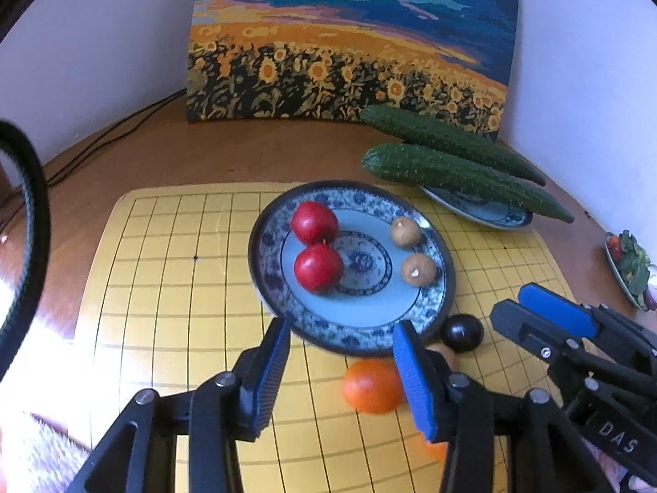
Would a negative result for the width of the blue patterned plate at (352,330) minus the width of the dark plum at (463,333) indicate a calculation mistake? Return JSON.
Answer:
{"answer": "yes"}
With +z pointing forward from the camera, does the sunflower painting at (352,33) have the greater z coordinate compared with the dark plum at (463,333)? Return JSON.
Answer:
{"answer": "yes"}
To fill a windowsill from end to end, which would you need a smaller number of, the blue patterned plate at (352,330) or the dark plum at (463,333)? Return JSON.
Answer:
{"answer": "the blue patterned plate"}
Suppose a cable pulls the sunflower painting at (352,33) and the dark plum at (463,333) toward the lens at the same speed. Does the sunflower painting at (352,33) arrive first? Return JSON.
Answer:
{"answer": "no"}
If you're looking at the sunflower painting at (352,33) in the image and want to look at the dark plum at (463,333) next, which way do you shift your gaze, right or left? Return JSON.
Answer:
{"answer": "right"}
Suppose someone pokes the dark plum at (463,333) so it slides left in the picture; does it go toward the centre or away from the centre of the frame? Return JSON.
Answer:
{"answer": "toward the centre"}
